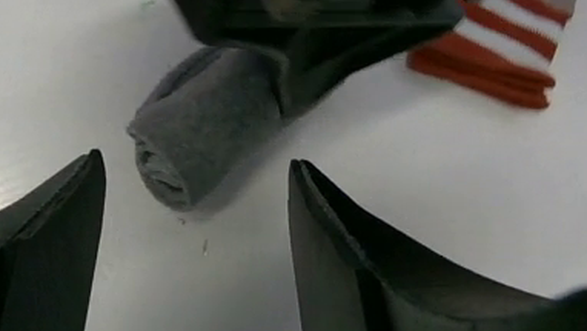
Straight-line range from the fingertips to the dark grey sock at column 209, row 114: 6.6 cm.
